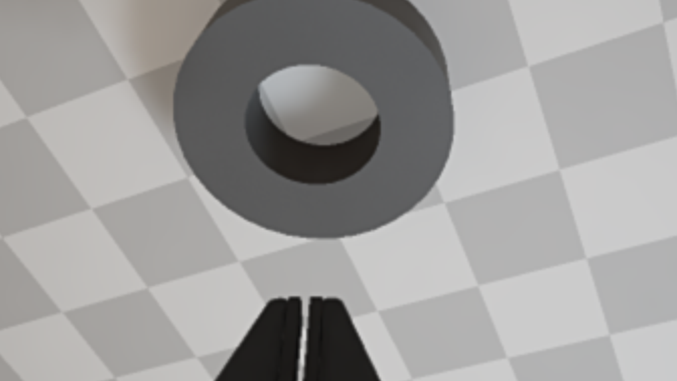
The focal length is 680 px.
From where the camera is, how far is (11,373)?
246 mm

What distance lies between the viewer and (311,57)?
0.487ft

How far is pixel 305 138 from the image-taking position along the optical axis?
18.2cm

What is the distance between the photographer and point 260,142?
0.17m

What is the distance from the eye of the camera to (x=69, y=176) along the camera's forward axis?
0.641ft

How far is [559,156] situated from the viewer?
0.18 metres

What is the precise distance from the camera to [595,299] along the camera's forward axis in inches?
8.14

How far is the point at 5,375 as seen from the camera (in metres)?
0.25
